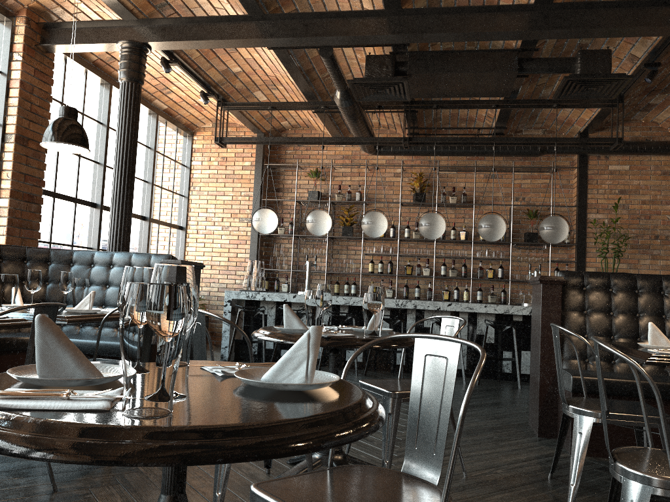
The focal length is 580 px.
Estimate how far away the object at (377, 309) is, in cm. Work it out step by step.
Opposite edges: (376, 286), (373, 332)
Real size ≈ 23.3 cm
Size in pixels = sqrt((376 - 373)^2 + (332 - 286)^2) = 46 px
Depth = focal length * real size / size in pixels = 580 * 23.3 / 46 = 293.8 cm
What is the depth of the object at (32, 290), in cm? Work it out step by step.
Opposite edges: (37, 269), (30, 305)
Real size ≈ 21.8 cm
Size in pixels = sqrt((37 - 30)^2 + (305 - 269)^2) = 37 px
Depth = focal length * real size / size in pixels = 580 * 21.8 / 37 = 341.7 cm
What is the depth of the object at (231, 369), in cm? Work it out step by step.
Opposite edges: (202, 369), (271, 365)
Real size ≈ 17.2 cm
Size in pixels = sqrt((271 - 202)^2 + (369 - 365)^2) = 69 px
Depth = focal length * real size / size in pixels = 580 * 17.2 / 69 = 144.6 cm
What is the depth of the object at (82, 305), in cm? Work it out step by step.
Opposite edges: (64, 312), (95, 292)
Real size ≈ 23.4 cm
Size in pixels = sqrt((95 - 64)^2 + (312 - 292)^2) = 37 px
Depth = focal length * real size / size in pixels = 580 * 23.4 / 37 = 366.8 cm
